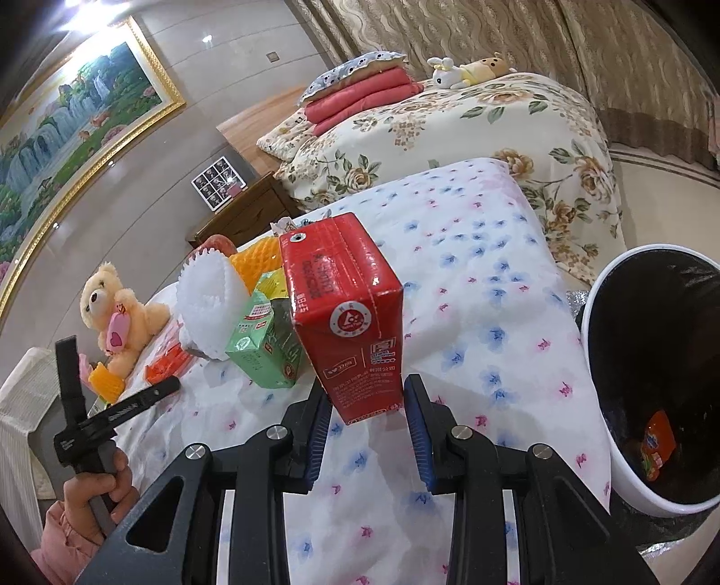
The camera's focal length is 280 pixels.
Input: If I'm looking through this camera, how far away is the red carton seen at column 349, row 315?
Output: 7.5 cm
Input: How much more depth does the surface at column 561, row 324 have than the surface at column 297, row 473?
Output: 6.2 cm
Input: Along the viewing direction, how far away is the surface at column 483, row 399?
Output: 12.5 cm
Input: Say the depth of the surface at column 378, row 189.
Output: 36.4 cm
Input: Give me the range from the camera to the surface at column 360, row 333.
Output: 8.0 cm
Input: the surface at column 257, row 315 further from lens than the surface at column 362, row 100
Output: No
